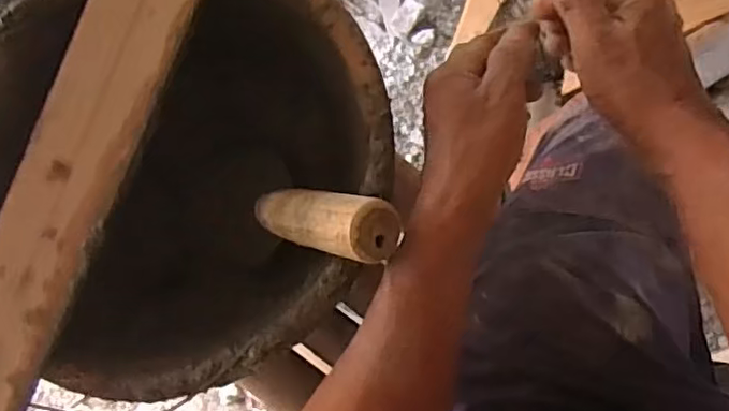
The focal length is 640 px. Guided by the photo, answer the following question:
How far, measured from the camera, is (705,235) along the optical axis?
0.33 m

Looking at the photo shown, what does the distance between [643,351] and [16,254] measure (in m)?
0.41

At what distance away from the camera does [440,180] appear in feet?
1.16

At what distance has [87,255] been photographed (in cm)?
36.9

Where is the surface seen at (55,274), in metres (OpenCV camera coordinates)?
(-0.184, 0.041, 0.374)

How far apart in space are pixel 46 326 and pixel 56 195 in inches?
3.11

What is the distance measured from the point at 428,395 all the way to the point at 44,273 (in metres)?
0.23

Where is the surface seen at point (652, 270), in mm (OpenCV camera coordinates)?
(205, 47, 469)

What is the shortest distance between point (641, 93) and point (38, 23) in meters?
0.34

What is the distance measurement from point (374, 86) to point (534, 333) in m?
0.20

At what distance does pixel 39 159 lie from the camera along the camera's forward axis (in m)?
0.37

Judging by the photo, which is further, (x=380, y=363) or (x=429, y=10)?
(x=429, y=10)

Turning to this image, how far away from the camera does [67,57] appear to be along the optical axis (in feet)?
1.19

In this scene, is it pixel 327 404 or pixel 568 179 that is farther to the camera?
pixel 568 179

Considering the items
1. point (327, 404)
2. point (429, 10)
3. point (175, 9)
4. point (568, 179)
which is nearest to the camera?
point (327, 404)

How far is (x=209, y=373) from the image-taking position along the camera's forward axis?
37.3 cm

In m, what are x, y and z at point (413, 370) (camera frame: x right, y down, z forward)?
(0.025, 0.085, 0.331)

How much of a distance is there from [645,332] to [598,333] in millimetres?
38

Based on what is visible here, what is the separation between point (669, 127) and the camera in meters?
0.34

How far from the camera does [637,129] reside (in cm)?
35.3

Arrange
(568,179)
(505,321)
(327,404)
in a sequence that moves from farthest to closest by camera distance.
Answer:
(568,179) → (505,321) → (327,404)

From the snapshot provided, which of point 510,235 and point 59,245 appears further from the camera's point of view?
point 510,235

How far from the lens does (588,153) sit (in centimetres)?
49.5
